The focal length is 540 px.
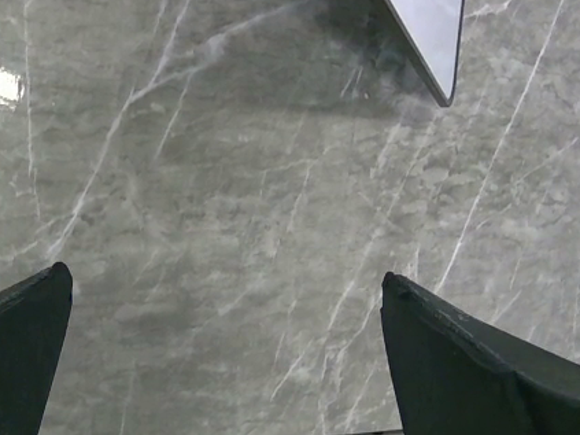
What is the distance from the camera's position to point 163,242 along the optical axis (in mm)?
331

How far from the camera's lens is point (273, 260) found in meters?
0.37

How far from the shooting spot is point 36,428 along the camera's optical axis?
0.12 meters

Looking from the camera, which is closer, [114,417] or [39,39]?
[39,39]

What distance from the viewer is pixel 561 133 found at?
511mm

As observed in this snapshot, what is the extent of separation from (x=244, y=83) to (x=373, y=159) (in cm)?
11.7

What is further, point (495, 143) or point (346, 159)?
point (495, 143)

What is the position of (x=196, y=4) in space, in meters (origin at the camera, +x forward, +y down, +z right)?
(0.331, -0.133, -0.058)

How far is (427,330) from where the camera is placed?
4.44 inches

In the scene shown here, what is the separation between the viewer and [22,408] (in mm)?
113

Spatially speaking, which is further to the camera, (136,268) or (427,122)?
(427,122)

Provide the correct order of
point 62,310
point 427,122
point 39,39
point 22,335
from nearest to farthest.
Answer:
point 22,335 → point 62,310 → point 39,39 → point 427,122

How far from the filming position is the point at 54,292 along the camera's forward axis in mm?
131

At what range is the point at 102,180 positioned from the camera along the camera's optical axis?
0.31m

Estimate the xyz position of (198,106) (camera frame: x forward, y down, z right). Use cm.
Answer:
(33.6, -7.0, -5.8)

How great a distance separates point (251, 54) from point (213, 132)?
5.9cm

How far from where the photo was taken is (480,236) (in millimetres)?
468

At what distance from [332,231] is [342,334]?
0.08 m

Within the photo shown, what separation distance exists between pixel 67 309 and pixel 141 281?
0.19 meters

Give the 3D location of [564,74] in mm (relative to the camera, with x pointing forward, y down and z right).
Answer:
(507, -130, 249)

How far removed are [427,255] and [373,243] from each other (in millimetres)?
55

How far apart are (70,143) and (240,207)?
11.5 centimetres

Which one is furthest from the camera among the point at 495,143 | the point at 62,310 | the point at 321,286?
the point at 495,143
